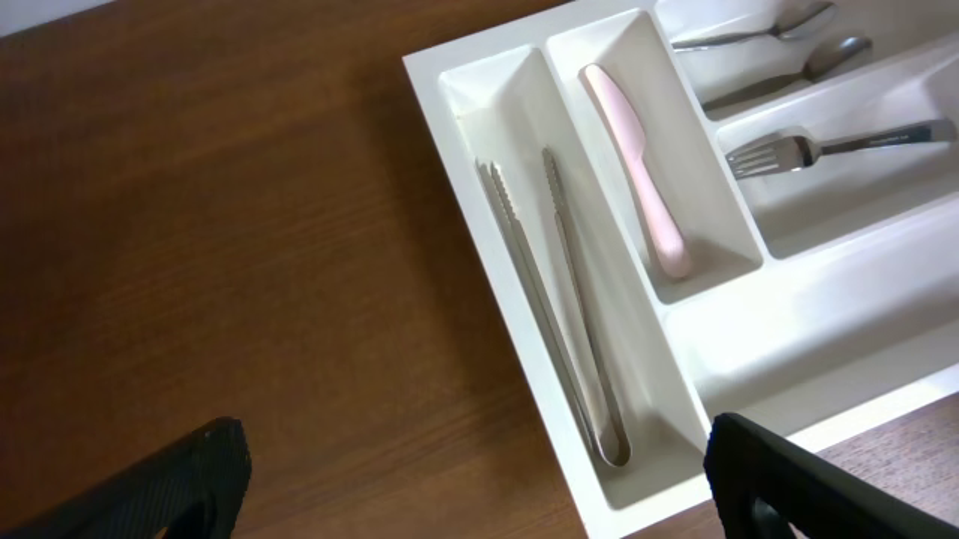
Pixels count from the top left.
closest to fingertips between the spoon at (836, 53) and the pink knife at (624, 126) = the pink knife
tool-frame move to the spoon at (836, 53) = right: 28 centimetres; up: 6 centimetres; forward: 34 centimetres
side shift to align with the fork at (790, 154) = right: 23 centimetres
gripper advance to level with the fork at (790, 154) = 29 centimetres
